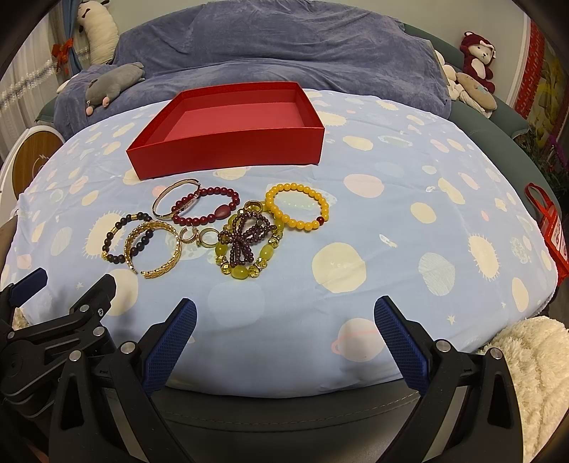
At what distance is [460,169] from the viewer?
29.6 cm

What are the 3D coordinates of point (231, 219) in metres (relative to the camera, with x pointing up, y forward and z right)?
(0.018, 0.199, -0.050)

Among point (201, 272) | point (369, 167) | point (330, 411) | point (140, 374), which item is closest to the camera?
point (140, 374)

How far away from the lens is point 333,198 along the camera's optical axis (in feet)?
0.739

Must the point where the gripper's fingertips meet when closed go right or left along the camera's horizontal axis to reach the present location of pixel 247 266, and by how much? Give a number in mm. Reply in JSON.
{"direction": "left", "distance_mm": 32}

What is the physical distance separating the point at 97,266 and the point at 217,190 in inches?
6.21

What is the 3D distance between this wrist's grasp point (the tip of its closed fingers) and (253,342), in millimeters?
44

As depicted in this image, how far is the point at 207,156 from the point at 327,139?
0.177 m

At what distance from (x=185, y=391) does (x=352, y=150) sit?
336mm

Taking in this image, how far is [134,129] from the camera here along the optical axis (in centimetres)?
35.0

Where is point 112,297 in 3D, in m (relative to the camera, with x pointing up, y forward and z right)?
(-0.042, 0.121, -0.127)

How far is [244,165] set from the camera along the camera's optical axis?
0.824 ft

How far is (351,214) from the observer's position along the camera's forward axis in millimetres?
213

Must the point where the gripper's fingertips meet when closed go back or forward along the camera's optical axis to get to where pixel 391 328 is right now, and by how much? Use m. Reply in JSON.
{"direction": "back", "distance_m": 0.039}

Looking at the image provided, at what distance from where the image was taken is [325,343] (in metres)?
0.142

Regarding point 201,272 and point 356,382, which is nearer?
point 356,382

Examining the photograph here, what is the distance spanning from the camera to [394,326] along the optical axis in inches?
3.44

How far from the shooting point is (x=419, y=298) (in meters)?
0.161

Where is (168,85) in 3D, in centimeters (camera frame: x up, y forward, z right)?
(72.4, 74.0, -55.1)

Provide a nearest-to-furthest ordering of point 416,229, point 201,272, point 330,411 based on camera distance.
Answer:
point 330,411
point 201,272
point 416,229

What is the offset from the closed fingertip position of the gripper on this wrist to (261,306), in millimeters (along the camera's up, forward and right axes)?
(-13, 28, -19)

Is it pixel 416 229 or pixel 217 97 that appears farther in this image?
pixel 217 97

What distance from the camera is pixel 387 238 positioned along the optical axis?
0.198 m

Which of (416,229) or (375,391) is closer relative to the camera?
(375,391)

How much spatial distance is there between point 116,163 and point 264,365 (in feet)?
1.210

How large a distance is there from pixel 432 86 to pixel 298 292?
4.680ft

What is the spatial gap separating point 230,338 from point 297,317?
5.1 cm
